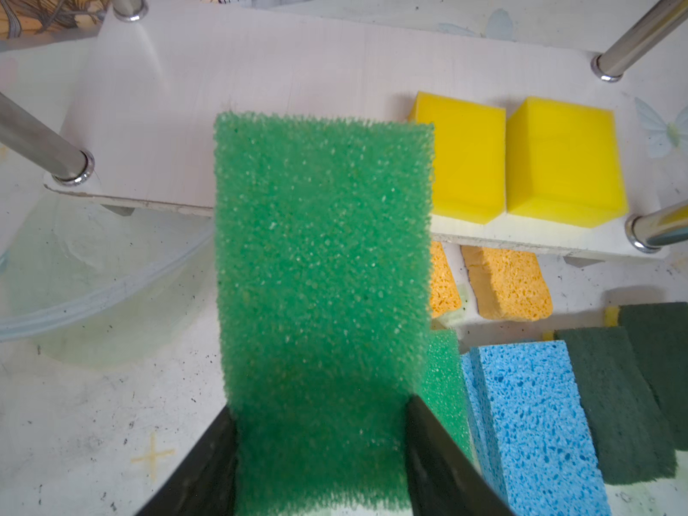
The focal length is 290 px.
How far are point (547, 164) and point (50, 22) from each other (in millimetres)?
560

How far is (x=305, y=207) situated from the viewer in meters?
0.086

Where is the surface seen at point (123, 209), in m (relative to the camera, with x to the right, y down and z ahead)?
(-0.213, -0.044, 0.265)

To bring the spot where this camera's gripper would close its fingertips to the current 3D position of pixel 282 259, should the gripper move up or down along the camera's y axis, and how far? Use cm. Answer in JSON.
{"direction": "up", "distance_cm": 4.8}

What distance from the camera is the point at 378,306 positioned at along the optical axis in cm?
9.1

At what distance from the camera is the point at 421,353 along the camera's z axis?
0.096 meters

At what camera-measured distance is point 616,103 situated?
28.5cm

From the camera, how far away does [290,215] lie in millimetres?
85

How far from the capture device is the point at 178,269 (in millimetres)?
266

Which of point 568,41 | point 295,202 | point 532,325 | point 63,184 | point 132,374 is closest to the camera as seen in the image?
point 295,202

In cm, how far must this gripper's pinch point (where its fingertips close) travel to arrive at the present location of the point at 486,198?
18.4

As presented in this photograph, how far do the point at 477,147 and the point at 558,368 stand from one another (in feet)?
0.595

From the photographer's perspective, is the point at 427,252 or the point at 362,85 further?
the point at 362,85

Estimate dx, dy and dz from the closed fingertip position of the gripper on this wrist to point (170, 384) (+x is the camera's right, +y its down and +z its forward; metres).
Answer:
(-0.143, 0.053, 0.147)

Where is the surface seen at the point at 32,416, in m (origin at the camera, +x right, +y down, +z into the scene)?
(-0.255, 0.121, 0.225)

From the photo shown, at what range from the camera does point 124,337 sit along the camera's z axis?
246 mm

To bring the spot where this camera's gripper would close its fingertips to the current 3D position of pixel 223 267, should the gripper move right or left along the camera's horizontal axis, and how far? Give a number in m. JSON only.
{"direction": "left", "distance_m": 0.028}

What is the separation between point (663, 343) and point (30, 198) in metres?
0.600

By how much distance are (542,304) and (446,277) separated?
0.085 metres

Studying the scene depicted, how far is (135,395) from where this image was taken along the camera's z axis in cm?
23.7

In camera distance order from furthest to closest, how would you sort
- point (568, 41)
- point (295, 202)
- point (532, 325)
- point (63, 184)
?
point (568, 41) → point (532, 325) → point (63, 184) → point (295, 202)

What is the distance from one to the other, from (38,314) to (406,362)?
32.8cm

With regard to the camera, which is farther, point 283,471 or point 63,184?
point 63,184

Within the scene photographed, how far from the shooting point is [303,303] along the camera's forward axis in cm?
8.6

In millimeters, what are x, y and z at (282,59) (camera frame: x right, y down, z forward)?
(-57, -170, 257)

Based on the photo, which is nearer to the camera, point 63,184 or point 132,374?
point 63,184

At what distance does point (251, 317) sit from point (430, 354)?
7.93 inches
